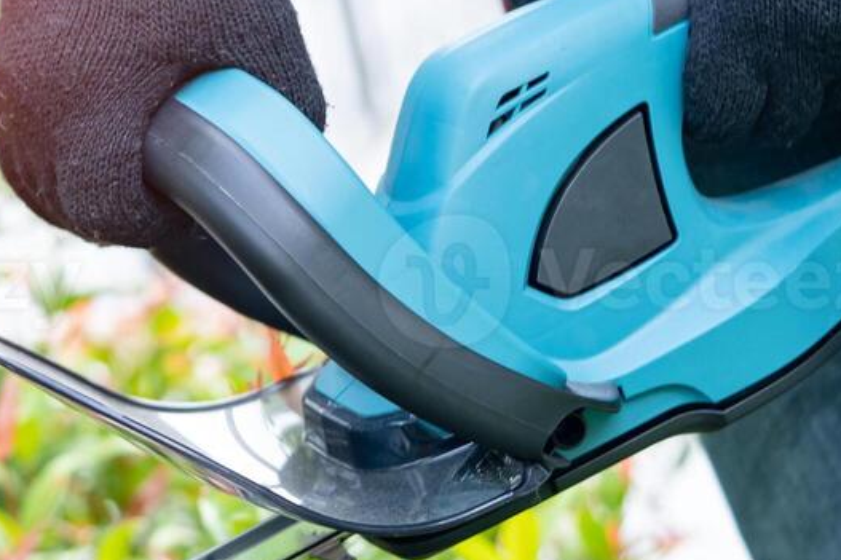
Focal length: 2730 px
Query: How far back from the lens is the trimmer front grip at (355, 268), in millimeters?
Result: 783mm.
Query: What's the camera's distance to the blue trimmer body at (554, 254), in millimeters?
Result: 837mm.
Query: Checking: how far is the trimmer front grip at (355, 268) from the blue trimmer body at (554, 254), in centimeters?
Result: 8.5cm.
